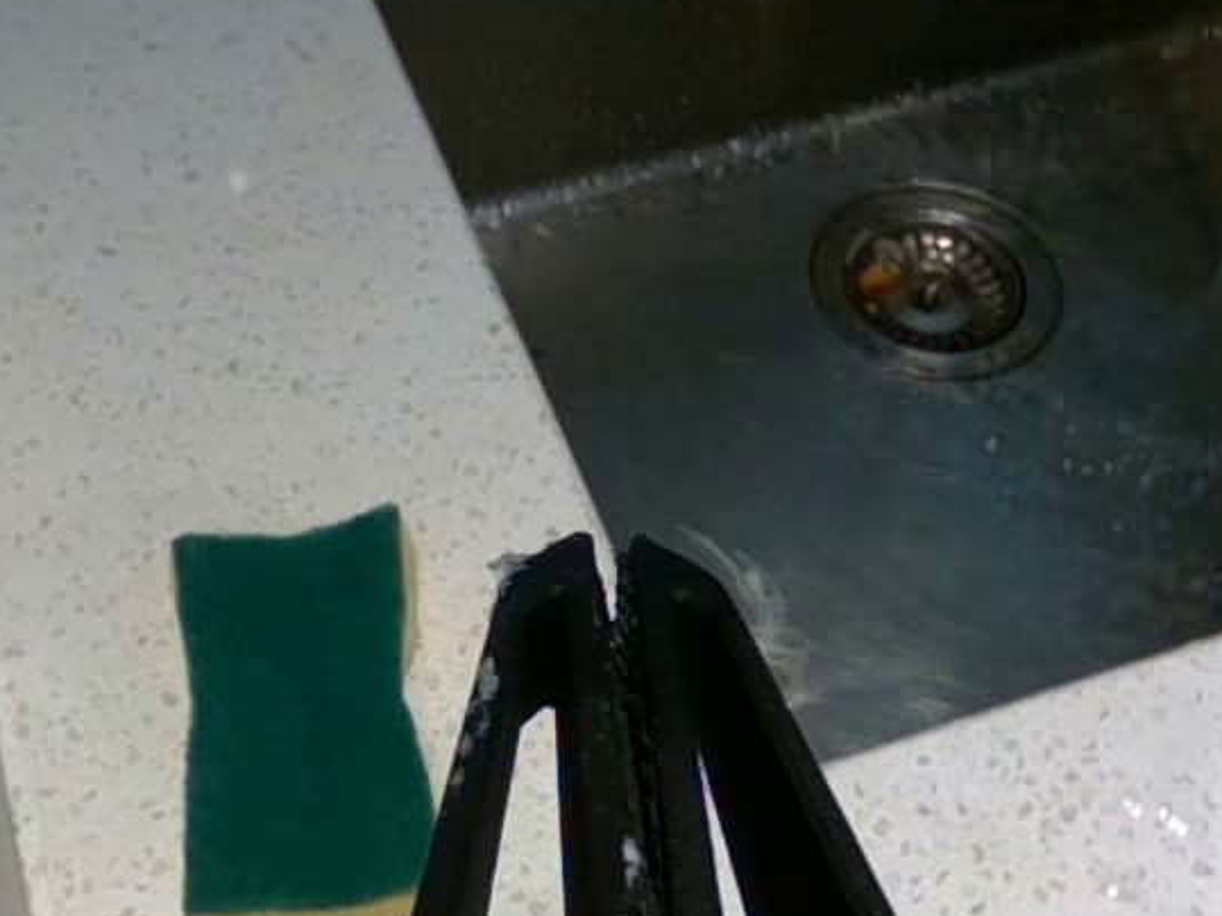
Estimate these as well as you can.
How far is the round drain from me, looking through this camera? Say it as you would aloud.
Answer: seventy-one centimetres
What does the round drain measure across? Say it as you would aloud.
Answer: twelve centimetres
